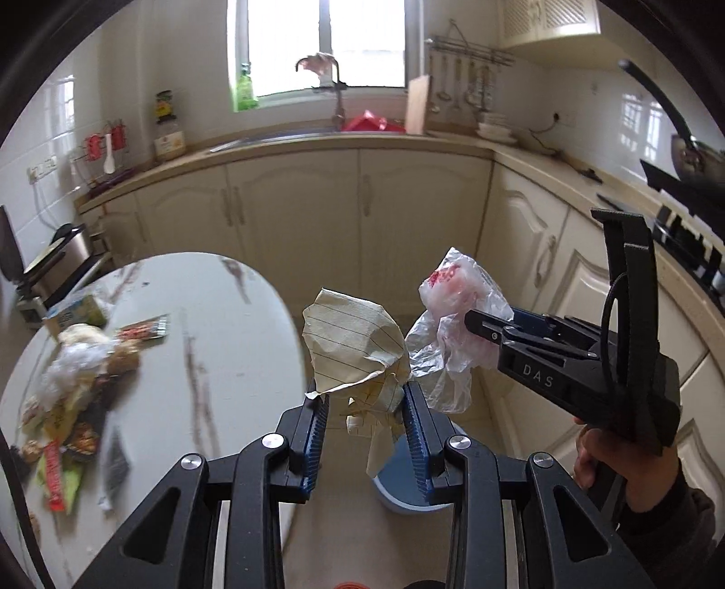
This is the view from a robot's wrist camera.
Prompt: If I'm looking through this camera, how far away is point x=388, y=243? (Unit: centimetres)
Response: 96.5 cm.

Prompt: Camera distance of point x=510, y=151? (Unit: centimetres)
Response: Depth: 77.3 cm.

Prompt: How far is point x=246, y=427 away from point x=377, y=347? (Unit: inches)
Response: About 5.5 in, straight-line.

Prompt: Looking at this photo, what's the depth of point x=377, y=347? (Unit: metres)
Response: Close to 0.115 m.

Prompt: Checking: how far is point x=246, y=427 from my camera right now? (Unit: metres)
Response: I'd say 0.191 m.

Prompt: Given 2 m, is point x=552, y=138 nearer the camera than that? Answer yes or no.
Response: yes

